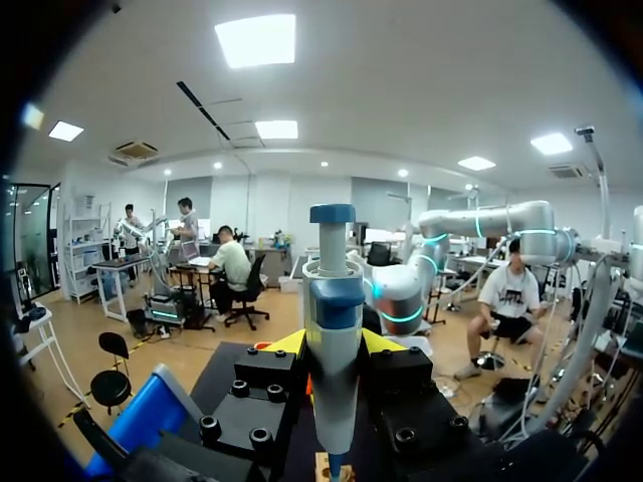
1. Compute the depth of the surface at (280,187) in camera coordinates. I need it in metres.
The surface at (280,187) sits about 5.027 metres away.
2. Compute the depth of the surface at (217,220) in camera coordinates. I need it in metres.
The surface at (217,220) sits about 5.009 metres away.
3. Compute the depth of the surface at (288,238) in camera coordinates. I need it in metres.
The surface at (288,238) sits about 4.236 metres away.
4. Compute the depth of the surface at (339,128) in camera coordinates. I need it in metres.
The surface at (339,128) sits about 2.750 metres away.
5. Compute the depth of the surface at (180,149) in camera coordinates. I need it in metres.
The surface at (180,149) sits about 2.854 metres away.
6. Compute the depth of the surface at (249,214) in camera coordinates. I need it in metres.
The surface at (249,214) sits about 5.147 metres away.
